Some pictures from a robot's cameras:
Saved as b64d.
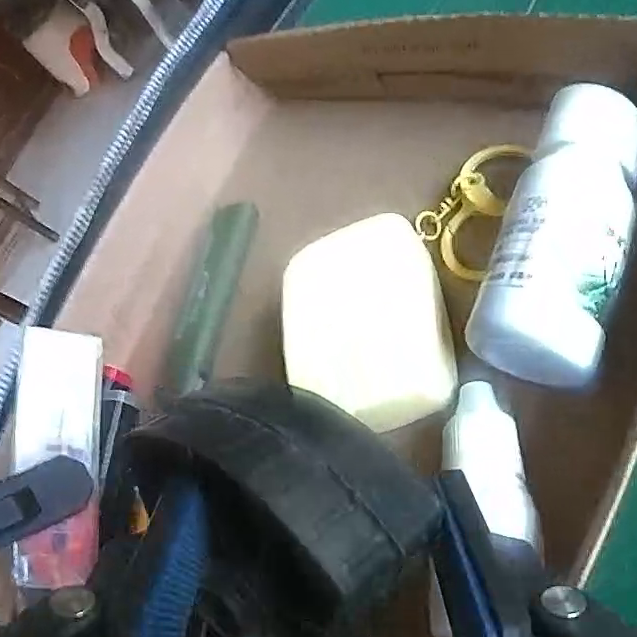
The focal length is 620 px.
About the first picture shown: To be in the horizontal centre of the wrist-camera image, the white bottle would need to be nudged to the left.
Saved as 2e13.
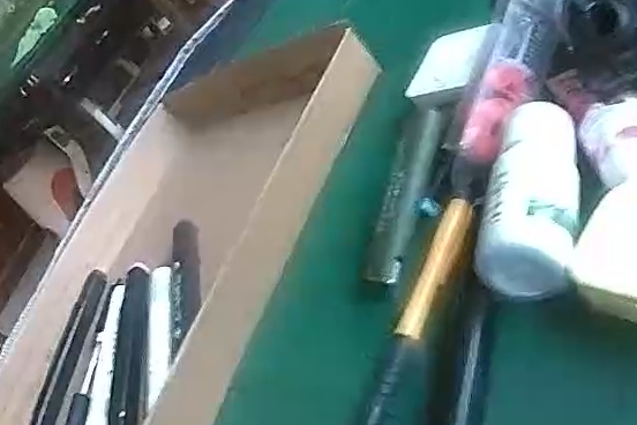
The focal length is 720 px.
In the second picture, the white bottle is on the right.
